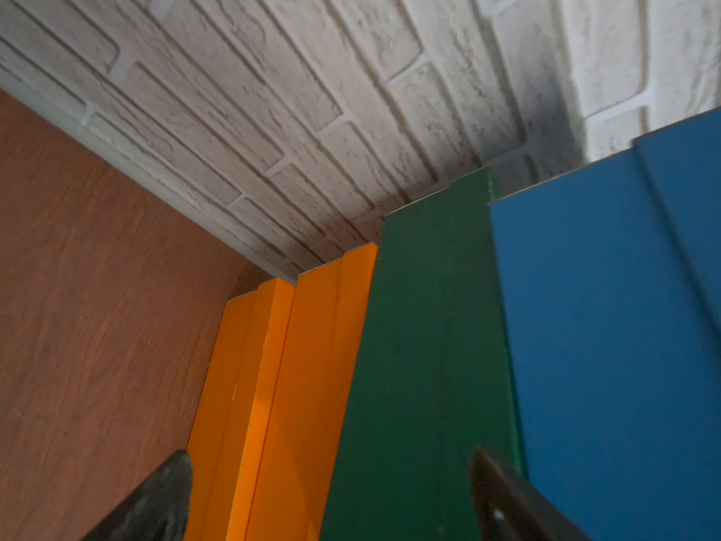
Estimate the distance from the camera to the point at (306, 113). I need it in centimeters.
33.9
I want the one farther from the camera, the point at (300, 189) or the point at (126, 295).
point at (300, 189)
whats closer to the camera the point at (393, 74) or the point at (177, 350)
point at (393, 74)
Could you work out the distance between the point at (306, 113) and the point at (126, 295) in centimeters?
28.0
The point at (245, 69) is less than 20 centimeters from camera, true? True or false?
False.
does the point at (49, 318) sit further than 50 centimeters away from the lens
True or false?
False.
